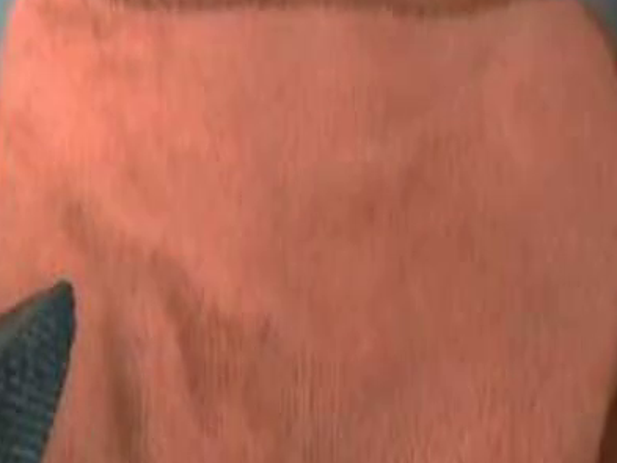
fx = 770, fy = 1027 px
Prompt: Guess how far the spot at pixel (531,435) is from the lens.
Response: About 150 mm

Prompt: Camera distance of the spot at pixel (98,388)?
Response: About 154 mm

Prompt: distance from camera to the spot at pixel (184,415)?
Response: About 155 mm

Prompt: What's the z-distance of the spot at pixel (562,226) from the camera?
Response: About 170 mm

